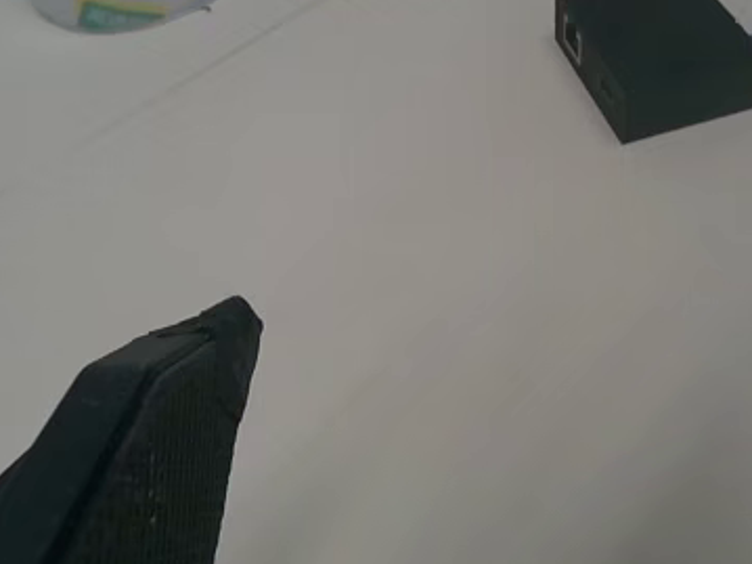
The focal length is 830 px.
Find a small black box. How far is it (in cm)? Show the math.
Pixel: (665, 59)
Edge pixels: (576, 72), (740, 27)
Size in the image = sqrt((740 - 576)**2 + (72 - 27)**2) = 170 px
Actual size ~ 4.9 cm
Distance = focal length * actual size / size in the image = 830 * 4.9 / 170 = 23.9 cm
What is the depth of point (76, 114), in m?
0.262
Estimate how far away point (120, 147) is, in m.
0.251
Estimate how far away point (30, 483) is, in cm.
6.3
